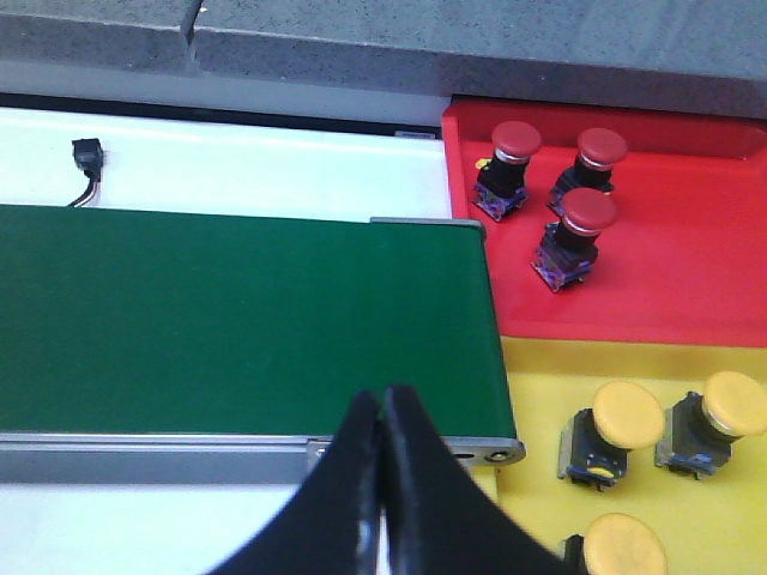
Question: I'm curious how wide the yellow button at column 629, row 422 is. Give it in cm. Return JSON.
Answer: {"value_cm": 3.6}

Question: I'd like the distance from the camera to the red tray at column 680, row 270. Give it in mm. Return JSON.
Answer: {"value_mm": 477}

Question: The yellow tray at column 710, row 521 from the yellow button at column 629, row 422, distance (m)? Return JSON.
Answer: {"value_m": 0.110}

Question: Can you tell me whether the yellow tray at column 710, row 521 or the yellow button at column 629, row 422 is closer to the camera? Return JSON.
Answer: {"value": "yellow button"}

